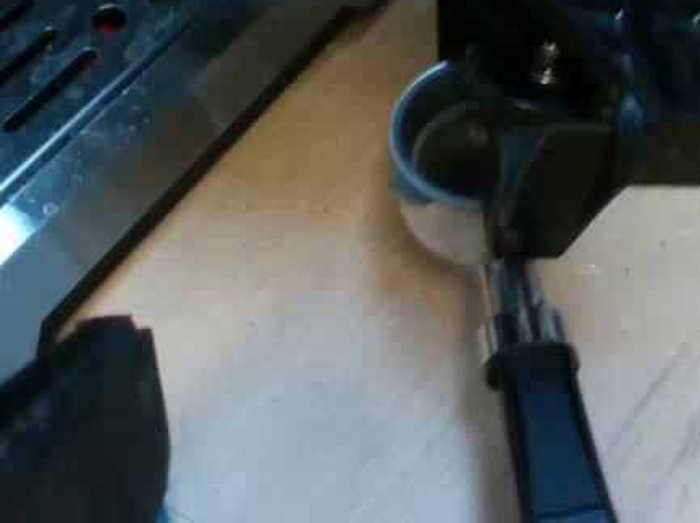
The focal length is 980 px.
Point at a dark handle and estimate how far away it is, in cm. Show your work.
Location: (560, 478)
Edges: (511, 447), (590, 428)
Span in pixels = sqrt((590 - 511)^2 + (447 - 428)^2) = 81 px
Actual span: about 2.0 cm
Distance from the camera = focal length * actual span / span in pixels = 980 * 2.0 / 81 = 24.2 cm
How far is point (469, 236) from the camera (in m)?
0.272
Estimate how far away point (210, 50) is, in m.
0.309
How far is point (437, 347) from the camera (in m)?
0.311
